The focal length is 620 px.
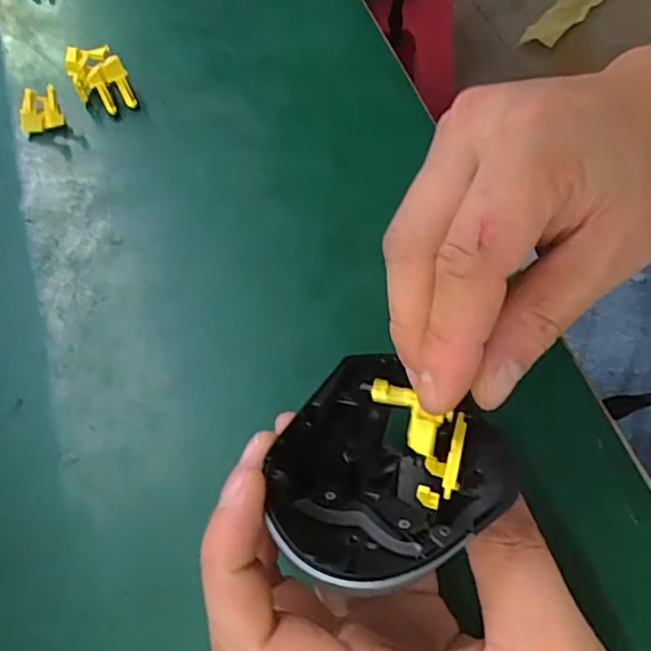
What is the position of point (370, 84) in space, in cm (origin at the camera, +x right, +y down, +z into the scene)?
(2.9, -15.4, 39.3)

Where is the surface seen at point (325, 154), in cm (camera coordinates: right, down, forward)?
(0.0, -10.3, 37.0)

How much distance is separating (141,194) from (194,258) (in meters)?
0.058

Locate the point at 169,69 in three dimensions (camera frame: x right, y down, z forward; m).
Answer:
(-0.103, -0.170, 0.408)

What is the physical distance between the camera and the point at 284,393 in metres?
0.307

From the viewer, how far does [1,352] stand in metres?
0.314

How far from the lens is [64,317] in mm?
325

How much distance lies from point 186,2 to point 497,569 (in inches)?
16.66

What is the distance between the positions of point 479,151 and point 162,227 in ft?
0.691

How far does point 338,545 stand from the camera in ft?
0.680

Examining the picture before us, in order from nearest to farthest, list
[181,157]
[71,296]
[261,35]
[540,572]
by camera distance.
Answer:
[540,572] < [71,296] < [181,157] < [261,35]

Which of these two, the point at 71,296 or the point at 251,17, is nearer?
the point at 71,296

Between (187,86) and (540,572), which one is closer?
(540,572)

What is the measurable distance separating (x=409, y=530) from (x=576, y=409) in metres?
0.125

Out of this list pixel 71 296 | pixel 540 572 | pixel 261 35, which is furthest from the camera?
pixel 261 35

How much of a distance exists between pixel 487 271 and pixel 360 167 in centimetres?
19.6

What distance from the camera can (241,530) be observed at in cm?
17.2

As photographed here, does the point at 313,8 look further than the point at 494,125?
Yes

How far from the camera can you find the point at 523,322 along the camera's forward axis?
20.1 centimetres

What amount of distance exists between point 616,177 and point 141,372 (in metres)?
0.228

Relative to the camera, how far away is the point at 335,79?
1.294ft

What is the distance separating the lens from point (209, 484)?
0.292 m

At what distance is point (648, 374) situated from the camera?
419 millimetres
